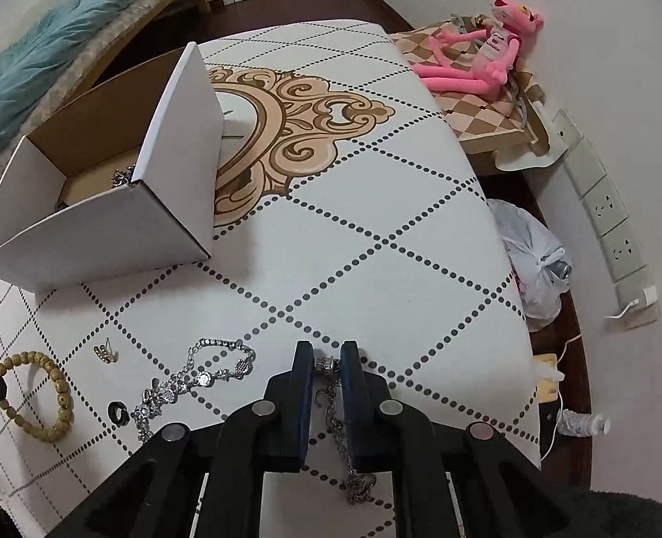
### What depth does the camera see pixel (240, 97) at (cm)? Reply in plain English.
The z-distance from the camera to pixel (240, 97) is 19.9 centimeters.

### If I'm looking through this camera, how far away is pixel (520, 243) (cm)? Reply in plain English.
Seen from the camera, pixel (520, 243) lies at a depth of 44.6 centimeters.

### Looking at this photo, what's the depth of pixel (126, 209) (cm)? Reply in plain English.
Pixel (126, 209) lies at roughly 9.3 centimeters from the camera.

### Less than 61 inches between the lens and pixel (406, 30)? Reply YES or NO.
YES

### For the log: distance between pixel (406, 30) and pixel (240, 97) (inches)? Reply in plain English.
The estimated distance from pixel (240, 97) to pixel (406, 30) is 51.0 inches.

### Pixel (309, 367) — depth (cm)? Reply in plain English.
The camera sees pixel (309, 367) at a depth of 10.4 centimeters.

